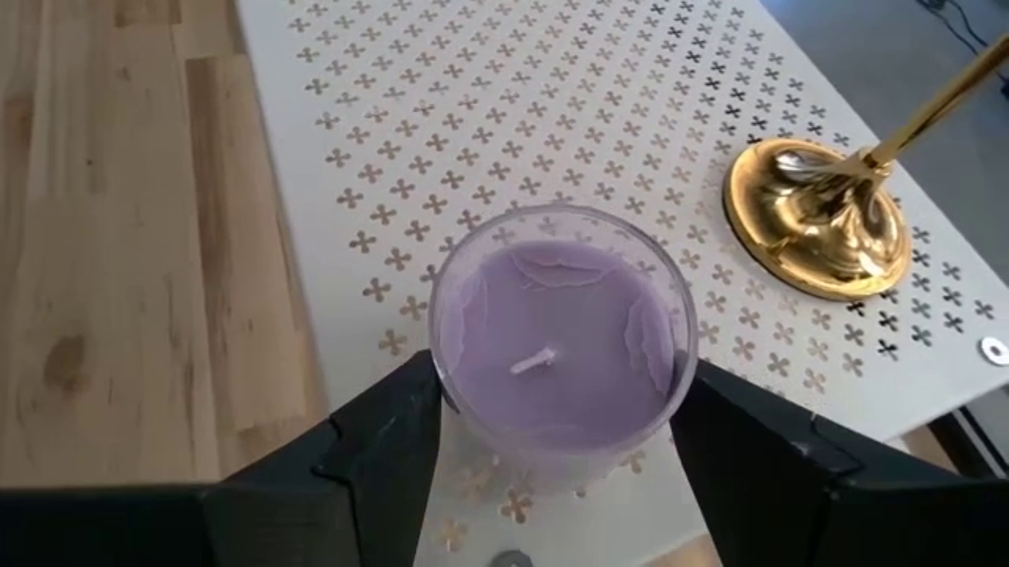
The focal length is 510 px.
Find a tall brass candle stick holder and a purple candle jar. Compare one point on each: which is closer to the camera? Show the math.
Tall brass candle stick holder: pixel (814, 213), depth ~ 16.6 cm
Purple candle jar: pixel (562, 323), depth ~ 10.3 cm
Comparison: 10.3 < 16.6
Answer: purple candle jar
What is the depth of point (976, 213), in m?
1.74
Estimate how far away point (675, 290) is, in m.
0.10
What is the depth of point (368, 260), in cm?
14.4
